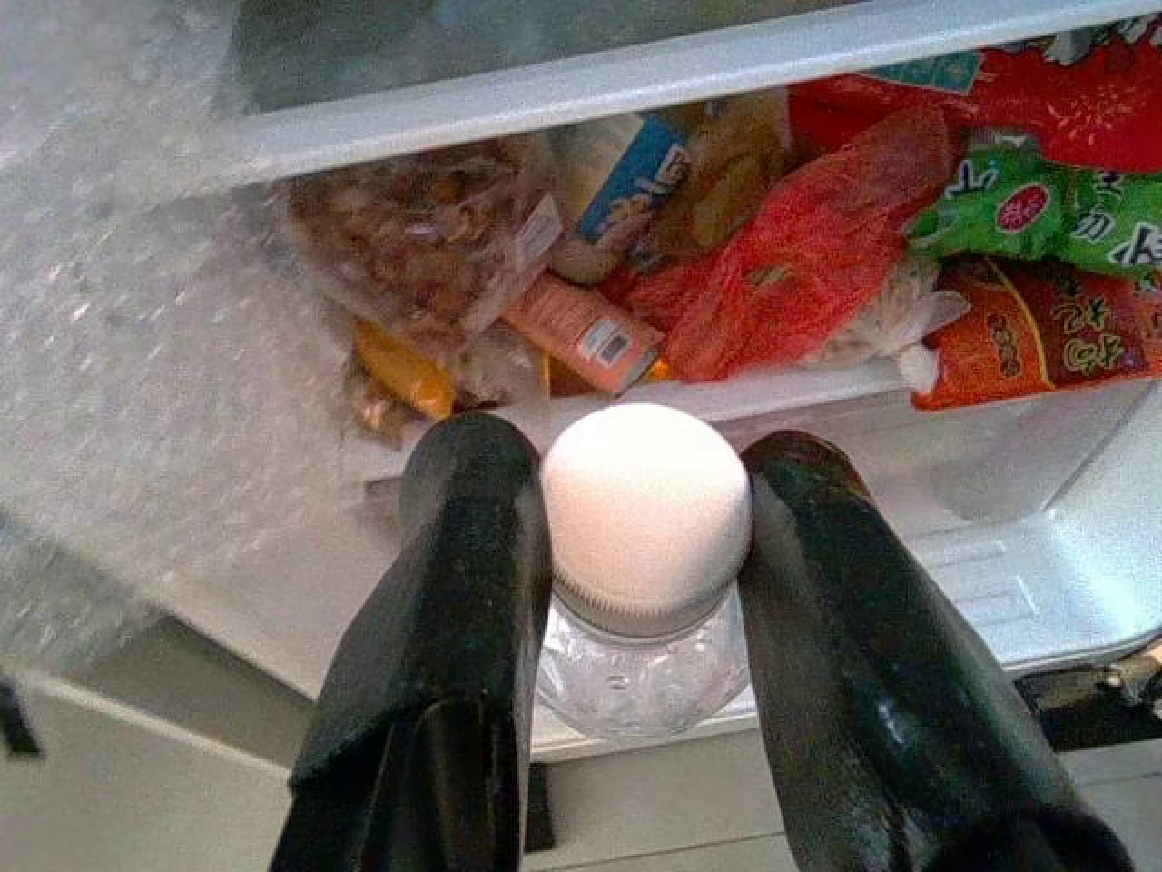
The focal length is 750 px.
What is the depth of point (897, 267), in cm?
41.4
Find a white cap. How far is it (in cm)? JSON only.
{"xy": [647, 491], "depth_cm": 8.9}
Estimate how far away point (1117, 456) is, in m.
0.586
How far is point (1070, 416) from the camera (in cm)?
53.7
